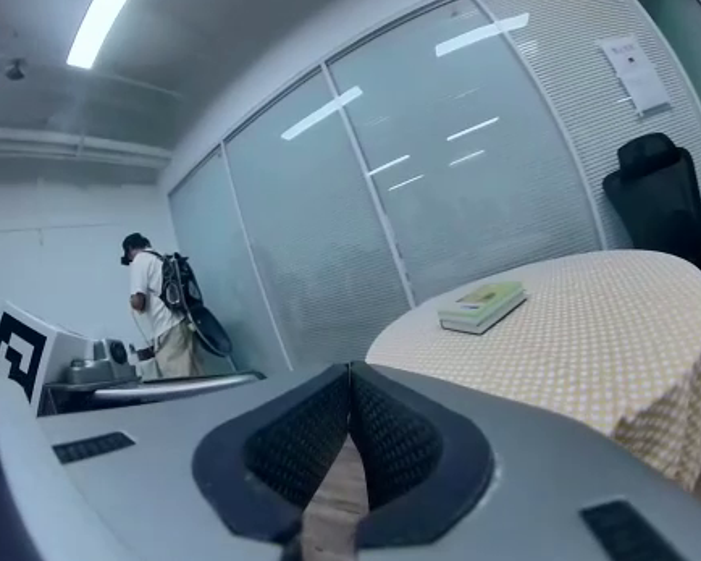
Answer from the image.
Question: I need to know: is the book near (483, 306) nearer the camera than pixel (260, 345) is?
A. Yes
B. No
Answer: A. Yes

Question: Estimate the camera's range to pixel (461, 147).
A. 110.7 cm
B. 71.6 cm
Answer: A. 110.7 cm

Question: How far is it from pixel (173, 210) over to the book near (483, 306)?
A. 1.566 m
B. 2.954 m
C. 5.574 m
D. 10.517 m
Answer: B. 2.954 m

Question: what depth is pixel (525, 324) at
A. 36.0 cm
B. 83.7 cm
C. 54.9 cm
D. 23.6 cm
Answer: C. 54.9 cm

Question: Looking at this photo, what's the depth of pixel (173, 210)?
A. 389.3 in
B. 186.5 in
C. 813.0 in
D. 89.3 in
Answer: D. 89.3 in

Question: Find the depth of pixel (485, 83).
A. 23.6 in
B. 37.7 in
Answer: B. 37.7 in

